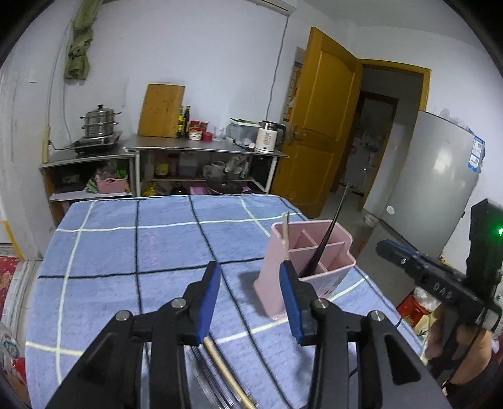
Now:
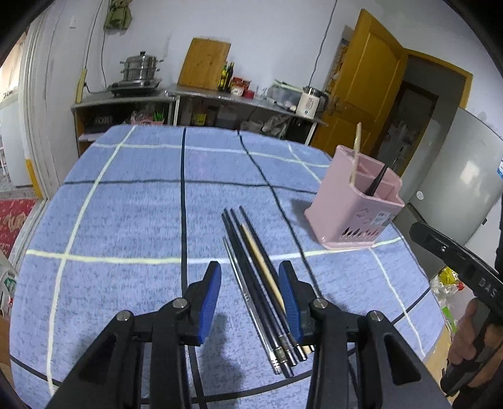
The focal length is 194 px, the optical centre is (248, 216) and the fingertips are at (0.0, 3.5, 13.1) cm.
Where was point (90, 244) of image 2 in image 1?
[74, 340]
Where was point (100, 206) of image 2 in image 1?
[73, 305]
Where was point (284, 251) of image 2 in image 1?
[231, 332]
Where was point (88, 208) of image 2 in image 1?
[64, 307]
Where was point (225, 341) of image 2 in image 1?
out of view
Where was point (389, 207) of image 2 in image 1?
[335, 274]
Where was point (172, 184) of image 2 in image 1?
[128, 277]
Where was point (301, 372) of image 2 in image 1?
out of view
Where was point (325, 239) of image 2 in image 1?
[273, 312]
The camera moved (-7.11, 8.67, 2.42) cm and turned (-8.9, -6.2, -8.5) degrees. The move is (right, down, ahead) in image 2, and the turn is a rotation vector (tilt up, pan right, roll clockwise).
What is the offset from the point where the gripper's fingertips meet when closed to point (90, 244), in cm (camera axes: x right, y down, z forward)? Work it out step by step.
Match in image 1: (74, 340)
Lens distortion: too large to triangulate
Depth ≈ 18.1 cm
Right of the camera ≈ -19.9 cm
Down from the camera ≈ 3.6 cm
Offset = (right, down, depth) - fingertips = (-19.9, 3.6, 18.1) - (0.0, 3.5, 13.1) = (-19.9, 0.1, 5.0) cm
Between the fingers? no
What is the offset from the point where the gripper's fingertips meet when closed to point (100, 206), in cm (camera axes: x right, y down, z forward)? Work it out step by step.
Match in image 1: (73, 305)
Lens distortion: too large to triangulate
Depth ≈ 22.6 cm
Right of the camera ≈ -22.1 cm
Down from the camera ≈ -1.4 cm
Offset = (right, down, depth) - fingertips = (-22.1, -1.4, 22.6) - (0.0, 3.5, 13.1) = (-22.1, -4.9, 9.5) cm
Between the fingers? no
